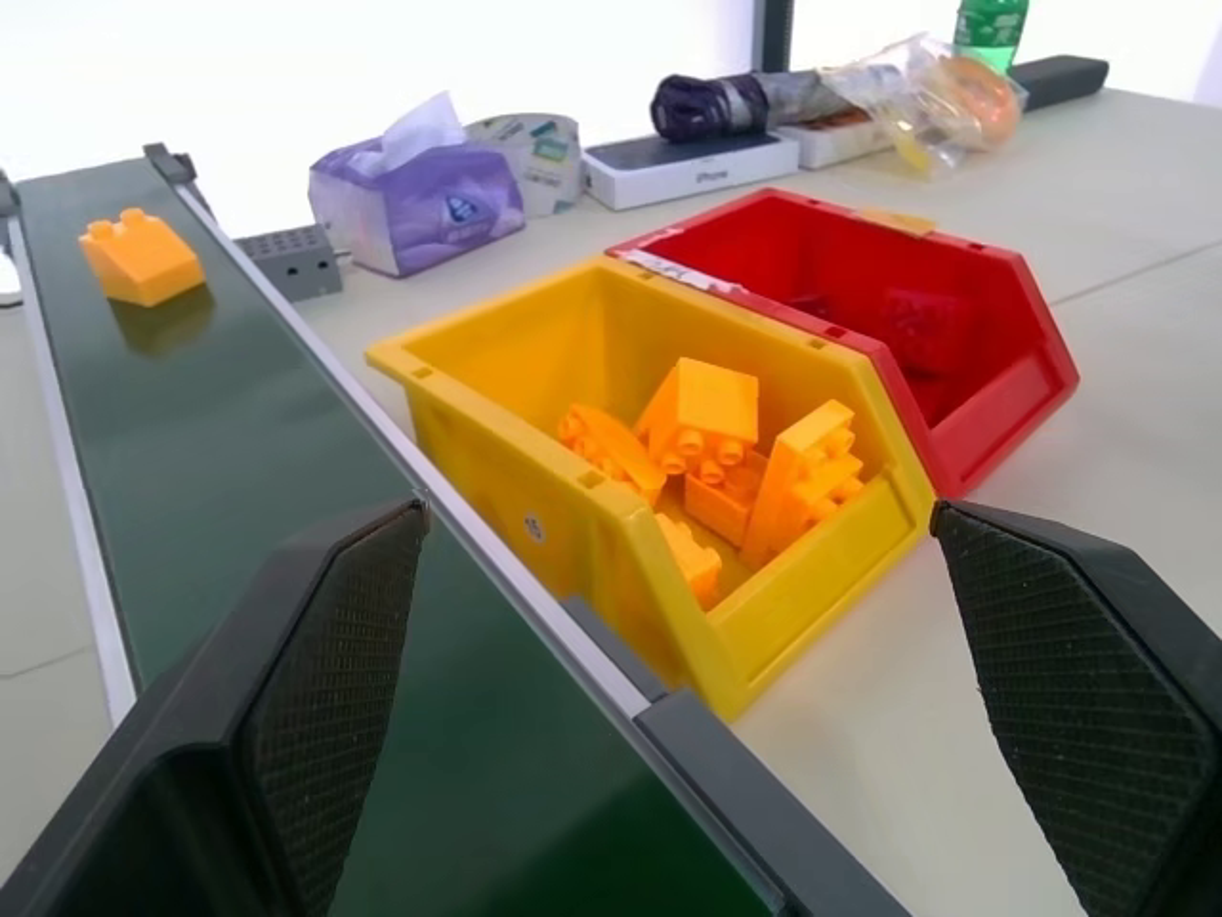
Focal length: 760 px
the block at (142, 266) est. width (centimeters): 3.7
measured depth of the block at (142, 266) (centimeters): 32.6
